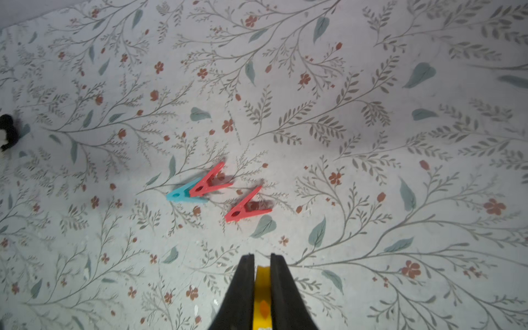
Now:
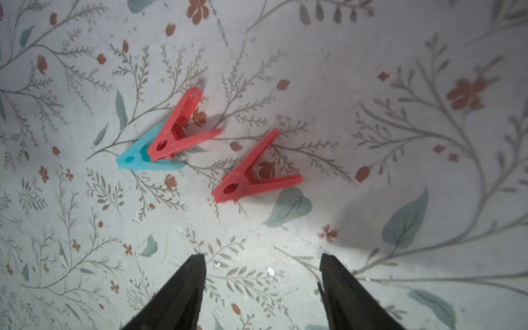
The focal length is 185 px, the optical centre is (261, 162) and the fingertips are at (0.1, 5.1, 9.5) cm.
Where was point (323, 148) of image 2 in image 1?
[282, 196]
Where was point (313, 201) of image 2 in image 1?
[277, 223]
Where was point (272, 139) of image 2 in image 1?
[258, 190]
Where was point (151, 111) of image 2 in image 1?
[192, 169]
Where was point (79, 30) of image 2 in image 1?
[155, 121]
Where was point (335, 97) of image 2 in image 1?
[287, 173]
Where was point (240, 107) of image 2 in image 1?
[243, 173]
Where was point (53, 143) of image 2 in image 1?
[112, 181]
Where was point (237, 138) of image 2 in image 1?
[240, 188]
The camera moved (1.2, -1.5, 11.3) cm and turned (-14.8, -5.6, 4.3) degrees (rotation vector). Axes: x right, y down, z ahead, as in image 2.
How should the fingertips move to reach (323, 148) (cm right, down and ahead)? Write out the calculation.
Same point in image 1: (282, 196)
Lens distortion: small
With the camera's turn undone = (282, 196) rotated by (14.8, 5.6, -4.3) degrees = (301, 146)
Shift in x = 301 - 323 = -22 px
Pixels from centre = 301 - 261 = 40 px
Depth = (focal length × move right - pixels from centre × move ahead) / shift = (185 × 1.2 - 40 × 11.3) / (-22) = (222 - 452) / (-22) = -230 / (-22) = 10.5 cm
Right of the camera = (x - centre x) × depth / focal length = (323 - 261) × 10.5 / 185 = 3.5 cm
Down from the camera = (y - centre y) × depth / focal length = (148 - 162) × 10.5 / 185 = -0.8 cm
From the fingertips = (right, down, depth) - fingertips = (3.5, -0.8, 10.5) - (0.1, 5.1, 9.5) = (3.4, -5.9, 1.0) cm
Between the fingers? no
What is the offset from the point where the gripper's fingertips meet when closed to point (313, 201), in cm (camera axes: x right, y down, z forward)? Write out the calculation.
Same point in image 1: (277, 223)
Lens distortion: small, but non-square pixels can throw off triangulation
Depth by eye ≈ 10.8 cm
Right of the camera = (x - centre x) × depth / focal length = (313 - 261) × 10.8 / 185 = 3.0 cm
Down from the camera = (y - centre y) × depth / focal length = (201 - 162) × 10.8 / 185 = 2.3 cm
From the fingertips = (right, down, depth) - fingertips = (3.0, 2.3, 10.8) - (0.1, 5.1, 9.5) = (2.9, -2.8, 1.3) cm
Between the fingers? no
